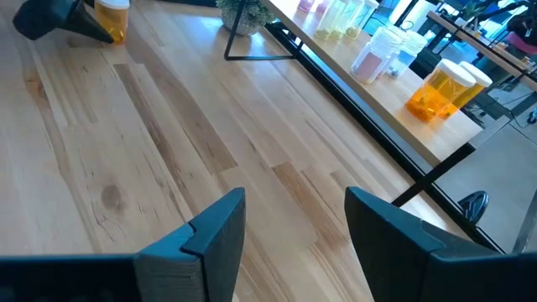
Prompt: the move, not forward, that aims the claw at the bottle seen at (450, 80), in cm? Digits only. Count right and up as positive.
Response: +19.9, +2.3

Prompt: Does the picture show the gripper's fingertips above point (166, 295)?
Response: yes

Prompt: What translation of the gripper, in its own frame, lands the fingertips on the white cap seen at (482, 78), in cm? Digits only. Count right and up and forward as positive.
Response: +25.0, +2.3, +25.2

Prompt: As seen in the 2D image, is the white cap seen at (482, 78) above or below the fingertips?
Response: above

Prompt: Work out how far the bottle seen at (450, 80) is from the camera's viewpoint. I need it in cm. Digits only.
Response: 32.0

